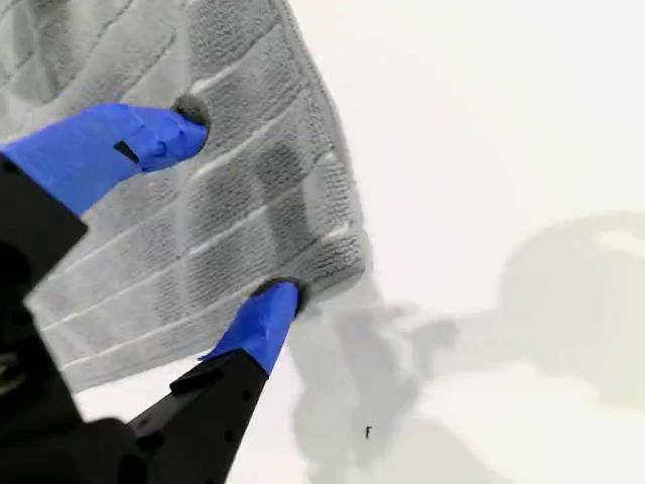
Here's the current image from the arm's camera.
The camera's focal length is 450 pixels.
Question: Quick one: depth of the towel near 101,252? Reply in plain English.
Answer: 22.4 cm, roughly.

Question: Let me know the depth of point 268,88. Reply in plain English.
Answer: 16.4 cm or so.

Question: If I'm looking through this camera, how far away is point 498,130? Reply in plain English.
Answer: Looks like 14.2 cm.

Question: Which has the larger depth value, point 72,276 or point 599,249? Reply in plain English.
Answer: It would be point 72,276.

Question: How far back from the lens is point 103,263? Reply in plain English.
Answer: Roughly 22.5 cm.

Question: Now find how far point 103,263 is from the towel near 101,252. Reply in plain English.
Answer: approx 0.6 cm

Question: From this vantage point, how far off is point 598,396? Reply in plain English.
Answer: Looks like 14.6 cm.

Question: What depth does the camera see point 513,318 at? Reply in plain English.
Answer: That's 15.6 cm.

